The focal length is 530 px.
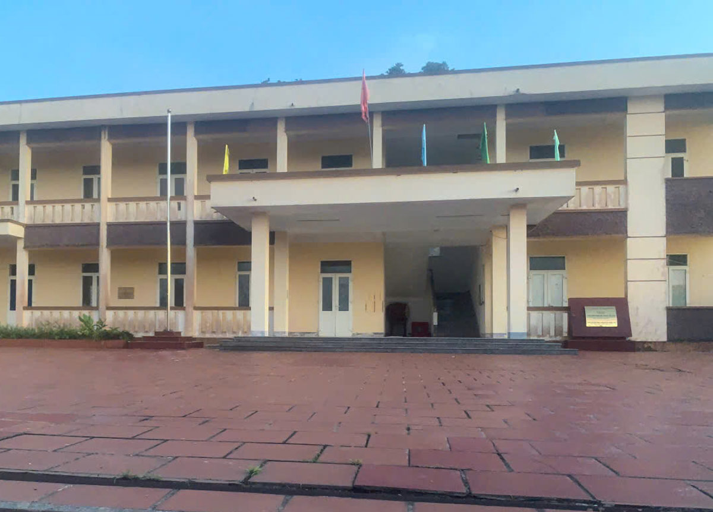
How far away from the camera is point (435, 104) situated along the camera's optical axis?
13008 mm

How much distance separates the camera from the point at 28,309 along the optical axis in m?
14.7

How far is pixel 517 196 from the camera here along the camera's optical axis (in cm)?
1073

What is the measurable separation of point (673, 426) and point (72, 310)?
1478 cm

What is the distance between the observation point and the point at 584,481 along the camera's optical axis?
8.73 ft

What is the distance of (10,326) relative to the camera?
14.1 metres

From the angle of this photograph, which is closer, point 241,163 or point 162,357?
point 162,357

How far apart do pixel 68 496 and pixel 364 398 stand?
300cm

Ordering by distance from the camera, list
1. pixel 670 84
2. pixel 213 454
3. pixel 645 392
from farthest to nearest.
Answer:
pixel 670 84 → pixel 645 392 → pixel 213 454

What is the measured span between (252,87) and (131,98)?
3450 millimetres

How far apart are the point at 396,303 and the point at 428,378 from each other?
1049 centimetres

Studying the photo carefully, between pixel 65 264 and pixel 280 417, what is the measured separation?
1479 centimetres

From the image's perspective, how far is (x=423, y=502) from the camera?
8.03ft

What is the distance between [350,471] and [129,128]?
46.0 feet

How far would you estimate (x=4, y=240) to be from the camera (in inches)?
594

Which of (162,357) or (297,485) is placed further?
(162,357)

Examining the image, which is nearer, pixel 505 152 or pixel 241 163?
pixel 505 152

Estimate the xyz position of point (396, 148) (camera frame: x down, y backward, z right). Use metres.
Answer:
(-3.19, -15.64, 1.19)

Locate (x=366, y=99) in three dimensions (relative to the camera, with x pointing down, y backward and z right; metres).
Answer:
(-3.68, -12.36, 0.23)

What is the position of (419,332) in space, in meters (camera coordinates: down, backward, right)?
(2.46, -16.94, 2.02)

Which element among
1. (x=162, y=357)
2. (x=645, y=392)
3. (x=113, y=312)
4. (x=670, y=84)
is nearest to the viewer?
(x=645, y=392)

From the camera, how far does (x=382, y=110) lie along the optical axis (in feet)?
43.6

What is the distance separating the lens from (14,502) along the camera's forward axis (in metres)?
2.48
